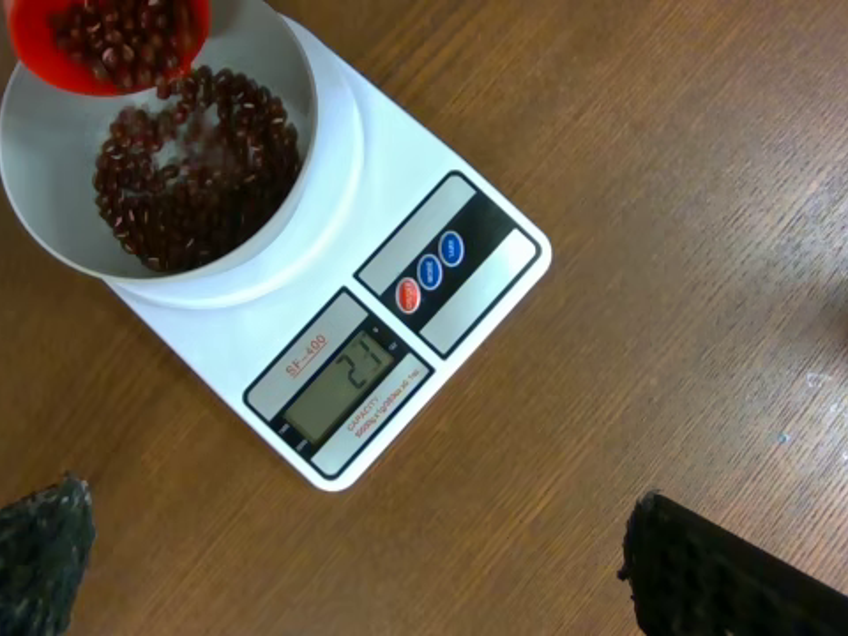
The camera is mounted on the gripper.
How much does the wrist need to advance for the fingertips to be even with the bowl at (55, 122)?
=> roughly 17.0 centimeters
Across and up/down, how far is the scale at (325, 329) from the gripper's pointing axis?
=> 1.8 centimeters to the left, 4.4 centimeters down
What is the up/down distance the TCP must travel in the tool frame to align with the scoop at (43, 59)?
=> 6.7 centimeters up
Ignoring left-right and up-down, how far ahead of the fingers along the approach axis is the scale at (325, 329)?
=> roughly 15.6 centimeters
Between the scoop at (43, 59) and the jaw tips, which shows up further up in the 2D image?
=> the scoop at (43, 59)
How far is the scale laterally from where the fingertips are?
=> 1.8 centimeters to the left
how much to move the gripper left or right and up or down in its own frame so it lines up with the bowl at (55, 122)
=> 12.6 centimeters to the left, 4.2 centimeters up
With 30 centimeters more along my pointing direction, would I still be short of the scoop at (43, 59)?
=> no
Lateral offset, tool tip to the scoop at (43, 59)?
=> 9.8 centimeters to the left
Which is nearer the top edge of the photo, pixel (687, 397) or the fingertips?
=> pixel (687, 397)
